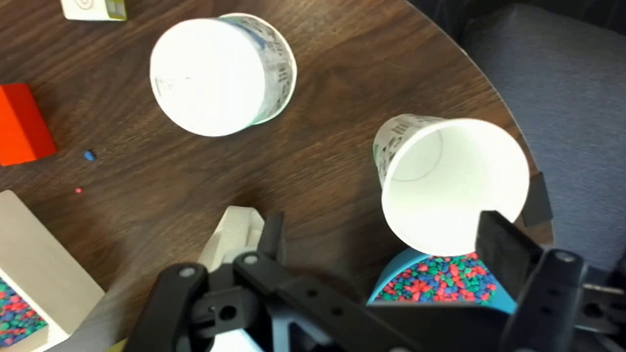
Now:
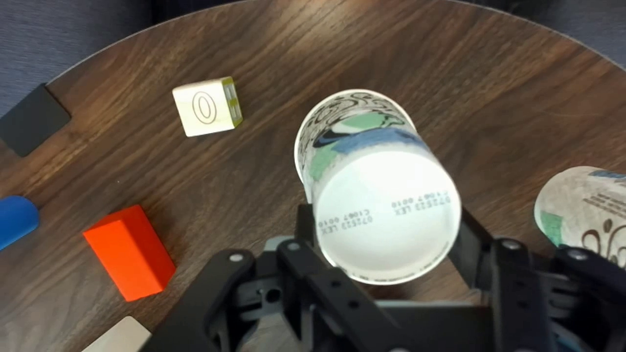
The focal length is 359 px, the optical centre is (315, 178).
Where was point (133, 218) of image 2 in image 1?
[18, 94]
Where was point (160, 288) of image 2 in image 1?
[35, 158]
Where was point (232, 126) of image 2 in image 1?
[107, 17]
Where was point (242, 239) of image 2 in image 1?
[120, 132]
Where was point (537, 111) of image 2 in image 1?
[377, 59]
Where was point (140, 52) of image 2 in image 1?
out of view
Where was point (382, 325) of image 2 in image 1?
on the gripper
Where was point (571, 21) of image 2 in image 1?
[512, 38]
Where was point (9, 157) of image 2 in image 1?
out of view
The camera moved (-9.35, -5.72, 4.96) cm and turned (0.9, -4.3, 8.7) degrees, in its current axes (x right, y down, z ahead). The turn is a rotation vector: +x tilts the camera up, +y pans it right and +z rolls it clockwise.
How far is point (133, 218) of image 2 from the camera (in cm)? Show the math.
Match in image 1: (18, 94)
Lens distortion: small
Without the rotation = (18, 94) rotated by (-0.9, 4.3, -8.7) degrees = (53, 146)
Parallax in x = 53 − 133 = -80 px
Pixels from centre = 53 − 315 = -262 px
Depth = (focal length × move right − pixels from centre × move ahead) ÷ parallax = (359 × (-9.35) − (-262) × 4.96) ÷ (-80) = (-3356.65 − (-1299.52)) ÷ (-80) = -2057.13 ÷ (-80) = 25.7 cm
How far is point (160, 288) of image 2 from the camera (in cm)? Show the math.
Match in image 1: (35, 158)
Lens distortion: small
Without the rotation = (35, 158) rotated by (-0.9, 4.3, -8.7) degrees = (76, 203)
Parallax in y = 203 − 288 = -85 px
Pixels from centre = 203 − 178 = 25 px
Depth = (focal length × move down − pixels from centre × move ahead) ÷ parallax = (359 × (-5.72) − 25 × 4.96) ÷ (-85) = (-2053.48 − 124) ÷ (-85) = -2177.48 ÷ (-85) = 25.6 cm
